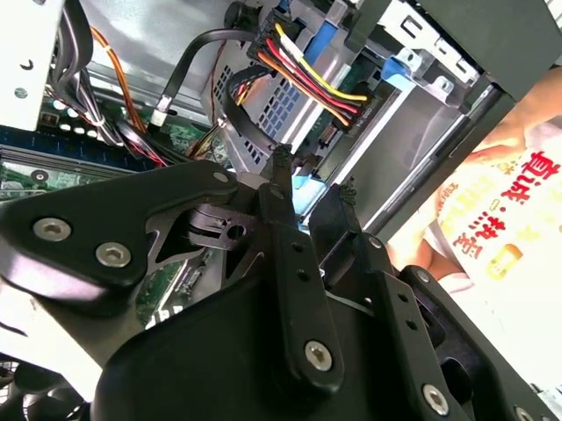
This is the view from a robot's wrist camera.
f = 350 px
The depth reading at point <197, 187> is 9.9 cm.
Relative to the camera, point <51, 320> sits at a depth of 6.3 cm.
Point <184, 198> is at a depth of 9.3 cm.
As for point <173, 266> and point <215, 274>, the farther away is point <215, 274>.
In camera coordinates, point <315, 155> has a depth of 19.5 cm.
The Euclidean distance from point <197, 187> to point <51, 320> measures 4.8 cm.
